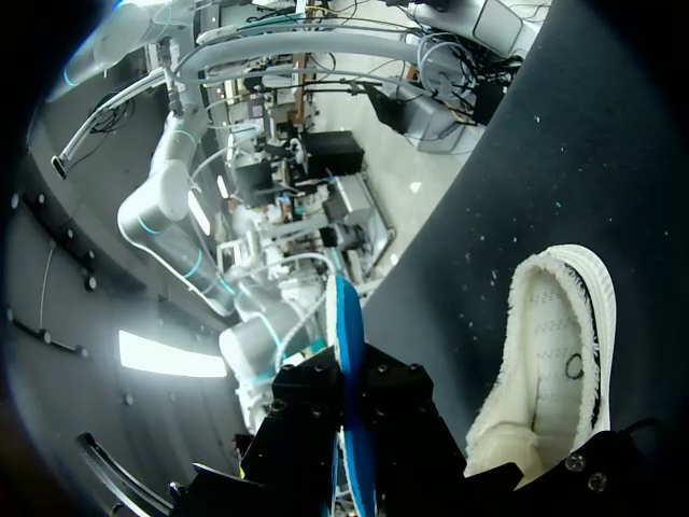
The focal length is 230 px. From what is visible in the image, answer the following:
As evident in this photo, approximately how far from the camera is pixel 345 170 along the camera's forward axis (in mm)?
2102

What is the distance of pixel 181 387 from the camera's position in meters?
2.25

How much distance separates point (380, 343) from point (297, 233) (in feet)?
5.78

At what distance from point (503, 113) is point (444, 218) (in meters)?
0.14

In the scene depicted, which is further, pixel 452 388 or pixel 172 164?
pixel 172 164

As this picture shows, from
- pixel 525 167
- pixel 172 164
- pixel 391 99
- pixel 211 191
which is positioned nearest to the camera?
pixel 525 167

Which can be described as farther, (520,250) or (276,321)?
(276,321)

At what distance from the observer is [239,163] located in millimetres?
4355

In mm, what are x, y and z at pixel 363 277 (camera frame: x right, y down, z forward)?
(149, 154, 2807)

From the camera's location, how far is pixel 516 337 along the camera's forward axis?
0.13 meters

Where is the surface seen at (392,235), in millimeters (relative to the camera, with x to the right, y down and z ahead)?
(335, -240, 1828)

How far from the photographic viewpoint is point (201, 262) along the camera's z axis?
0.52 m

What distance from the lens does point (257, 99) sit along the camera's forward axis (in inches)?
118.44

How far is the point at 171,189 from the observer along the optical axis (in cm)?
33.9

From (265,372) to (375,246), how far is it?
181.2 centimetres

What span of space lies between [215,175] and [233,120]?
5.248 feet

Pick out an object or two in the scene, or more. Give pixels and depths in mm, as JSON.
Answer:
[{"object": "insole", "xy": [350, 377], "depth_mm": 88}]

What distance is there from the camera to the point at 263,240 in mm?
1993
